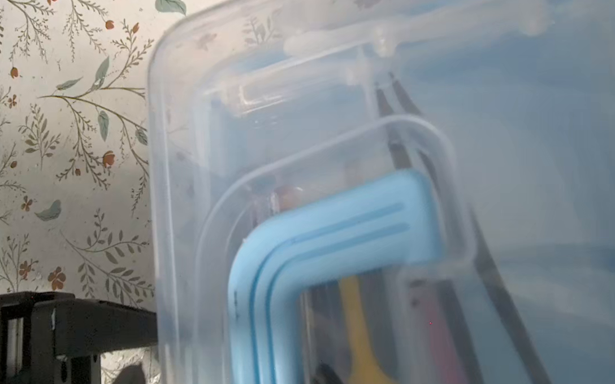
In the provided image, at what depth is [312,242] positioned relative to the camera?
9.6cm

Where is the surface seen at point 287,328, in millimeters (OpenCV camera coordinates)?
(-6, 31, 95)

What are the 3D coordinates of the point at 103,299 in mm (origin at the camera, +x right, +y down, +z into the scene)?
(-143, 71, 246)

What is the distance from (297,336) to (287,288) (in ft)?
0.035

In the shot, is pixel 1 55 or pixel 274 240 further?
pixel 1 55

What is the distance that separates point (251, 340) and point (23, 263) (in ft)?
0.886

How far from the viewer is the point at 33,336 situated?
0.134 m

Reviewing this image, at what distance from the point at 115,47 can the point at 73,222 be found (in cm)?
13.2

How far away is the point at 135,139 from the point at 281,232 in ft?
0.664

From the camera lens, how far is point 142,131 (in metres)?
0.255

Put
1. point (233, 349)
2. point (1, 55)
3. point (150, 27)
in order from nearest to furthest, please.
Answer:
point (233, 349), point (150, 27), point (1, 55)

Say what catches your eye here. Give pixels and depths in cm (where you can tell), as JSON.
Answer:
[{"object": "lid", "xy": [585, 75]}, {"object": "blue handle", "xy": [327, 234], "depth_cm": 9.6}]

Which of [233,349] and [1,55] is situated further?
[1,55]

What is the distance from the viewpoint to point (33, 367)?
0.431 feet

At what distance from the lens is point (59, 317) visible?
5.44 inches

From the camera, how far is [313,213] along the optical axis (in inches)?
3.85

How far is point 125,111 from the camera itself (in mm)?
260

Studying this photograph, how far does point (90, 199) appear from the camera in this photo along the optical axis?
25.8 cm
